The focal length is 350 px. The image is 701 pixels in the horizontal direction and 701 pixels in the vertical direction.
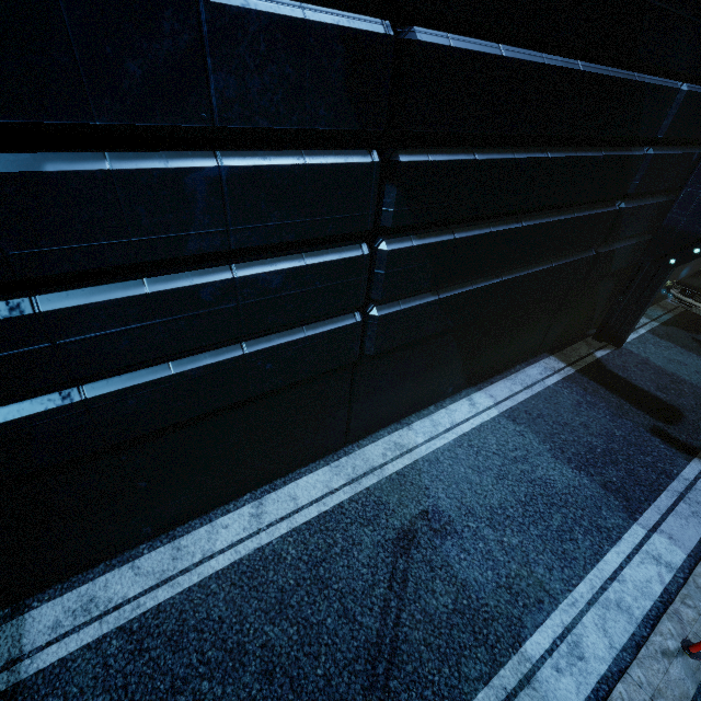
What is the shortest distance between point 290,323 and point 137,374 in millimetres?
1618

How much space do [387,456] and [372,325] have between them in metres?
2.91

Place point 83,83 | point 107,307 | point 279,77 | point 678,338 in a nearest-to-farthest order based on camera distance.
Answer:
point 83,83
point 279,77
point 107,307
point 678,338

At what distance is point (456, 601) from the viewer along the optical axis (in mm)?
4777

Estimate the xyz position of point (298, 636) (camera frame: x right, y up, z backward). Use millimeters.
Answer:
(-645, -3553, -4348)

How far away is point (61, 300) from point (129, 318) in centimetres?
47

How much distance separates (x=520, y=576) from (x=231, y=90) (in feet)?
21.9

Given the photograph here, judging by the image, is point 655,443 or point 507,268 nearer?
point 507,268

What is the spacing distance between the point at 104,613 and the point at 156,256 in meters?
4.58

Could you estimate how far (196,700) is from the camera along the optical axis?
384 cm

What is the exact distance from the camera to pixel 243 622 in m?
4.42

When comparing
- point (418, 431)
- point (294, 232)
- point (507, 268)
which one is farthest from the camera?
point (418, 431)

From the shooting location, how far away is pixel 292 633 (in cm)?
437

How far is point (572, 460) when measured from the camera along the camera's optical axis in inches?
269

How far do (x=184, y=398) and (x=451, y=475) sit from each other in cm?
478

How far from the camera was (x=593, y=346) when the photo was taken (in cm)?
1013

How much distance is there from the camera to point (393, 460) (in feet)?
21.4

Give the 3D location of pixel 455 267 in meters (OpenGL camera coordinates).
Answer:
(1.52, 1.20, -5.09)

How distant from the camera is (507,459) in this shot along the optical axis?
673 cm

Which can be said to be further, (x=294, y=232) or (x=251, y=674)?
(x=251, y=674)

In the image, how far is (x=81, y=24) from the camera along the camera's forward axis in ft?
6.57

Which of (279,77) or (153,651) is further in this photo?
(153,651)

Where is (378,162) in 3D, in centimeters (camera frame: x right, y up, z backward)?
(28, 188, -350)
